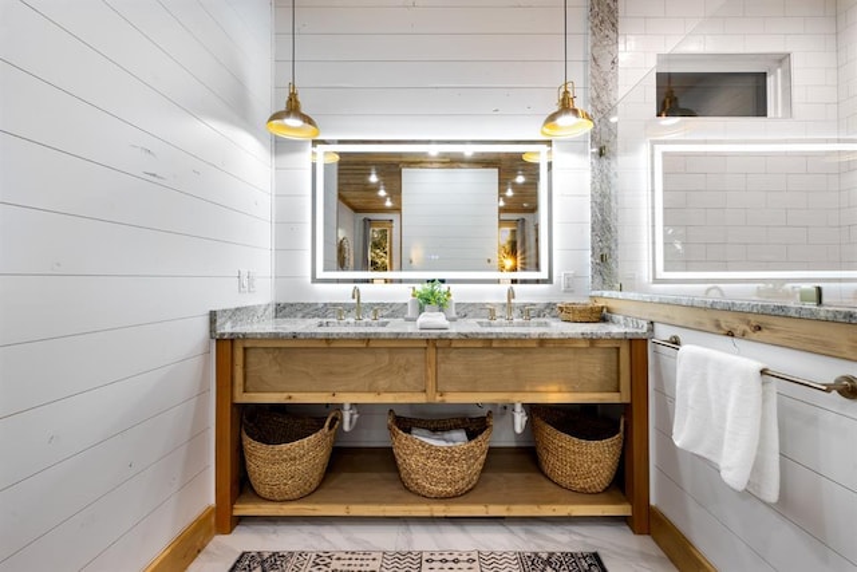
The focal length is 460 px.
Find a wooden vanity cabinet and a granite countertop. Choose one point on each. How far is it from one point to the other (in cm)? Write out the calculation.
Wooden vanity cabinet: pixel (433, 383), depth ≈ 191.4 cm
Granite countertop: pixel (413, 331), depth ≈ 190.1 cm
Offset across the image ≈ 23.2 cm
Depth offset = 191.4 - 190.1 = 1.3 cm
Straight-line distance = √(offset across the image² + depth offset²) = √(23.2² + 1.3²) = 23.2 cm
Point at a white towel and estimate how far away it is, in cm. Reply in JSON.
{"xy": [729, 418], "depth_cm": 133.5}
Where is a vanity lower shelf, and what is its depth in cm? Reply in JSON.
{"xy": [390, 498], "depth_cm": 197.0}
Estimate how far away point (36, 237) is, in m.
1.198
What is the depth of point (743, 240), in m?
1.856
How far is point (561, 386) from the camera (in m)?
1.924
